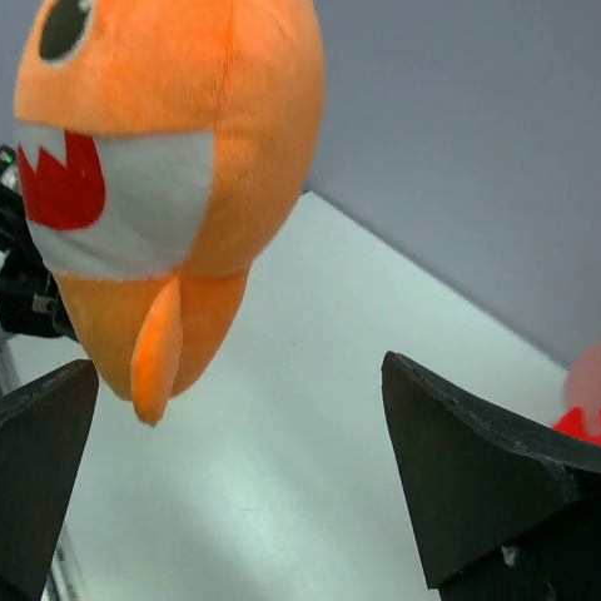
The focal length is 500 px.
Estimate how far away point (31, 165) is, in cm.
15.0
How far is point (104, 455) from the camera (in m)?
0.719
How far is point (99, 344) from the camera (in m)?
0.176
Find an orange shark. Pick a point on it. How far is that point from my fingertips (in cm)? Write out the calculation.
Where the fingertips would meet: pixel (238, 368), depth ≈ 14.9 cm
Orange shark: pixel (170, 113), depth ≈ 12.9 cm
Ahead = object depth - fingertip depth = 12.9 - 14.9 = -2.0 cm
Right of the fingertips ≈ -1.7 cm
Down from the fingertips ≈ -6.9 cm
Total distance = √(ahead² + right² + down²) = √((-2.0)² + (-1.7)² + (-6.9)²) = 7.4 cm
